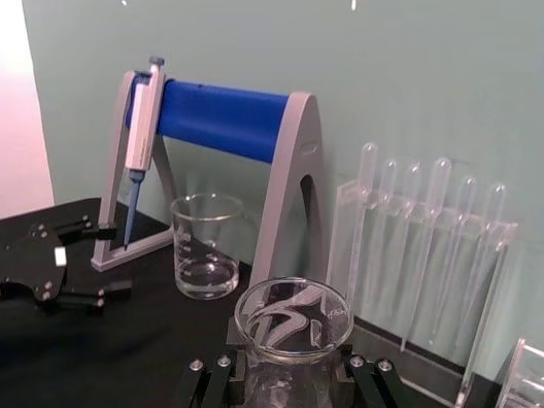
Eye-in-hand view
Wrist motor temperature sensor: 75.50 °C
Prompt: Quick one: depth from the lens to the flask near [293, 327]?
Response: 16.5 centimeters.

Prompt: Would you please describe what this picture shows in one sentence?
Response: The picture shows laboratory items on a black surface, including two clear glass beakers, a pipette hanging on a blue and grey stand, and a clear rack of upright translucent tubes, with black robot gripper parts also in view.

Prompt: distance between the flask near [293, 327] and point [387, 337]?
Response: 35.4 centimeters.

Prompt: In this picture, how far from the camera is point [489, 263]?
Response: 39.1 centimeters.

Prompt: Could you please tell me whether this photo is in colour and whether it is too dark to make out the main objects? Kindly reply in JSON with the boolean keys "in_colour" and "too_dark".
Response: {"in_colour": true, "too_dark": false}

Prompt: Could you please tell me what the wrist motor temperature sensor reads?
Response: The wrist motor temperature sensor reads 75.50 °C.

